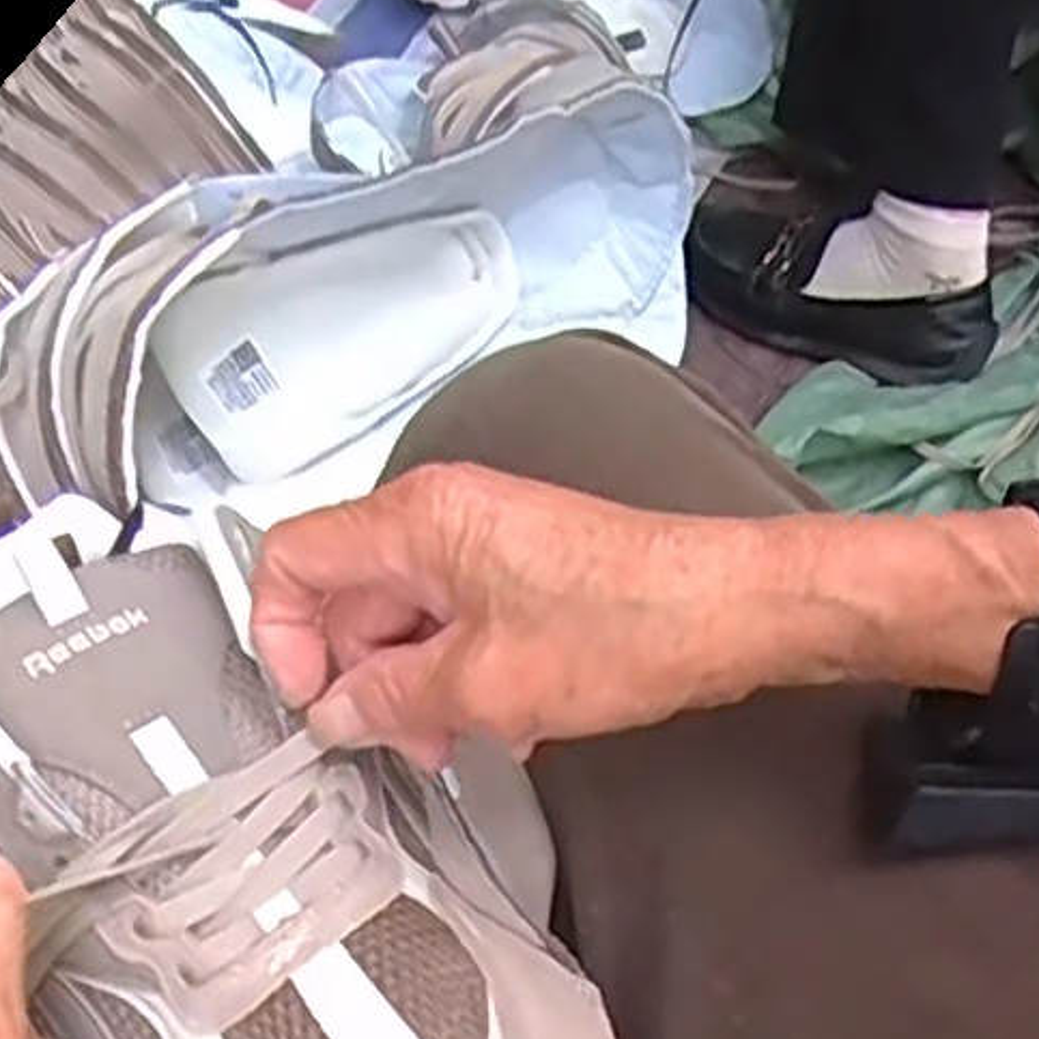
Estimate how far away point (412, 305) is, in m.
0.482
